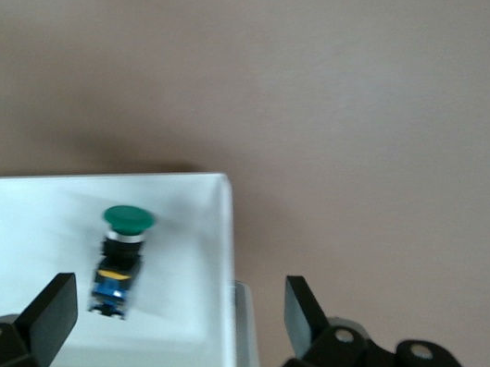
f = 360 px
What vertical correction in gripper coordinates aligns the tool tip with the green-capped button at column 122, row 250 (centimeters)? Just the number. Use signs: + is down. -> 2.8
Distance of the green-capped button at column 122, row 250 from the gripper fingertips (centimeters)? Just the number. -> 12.7
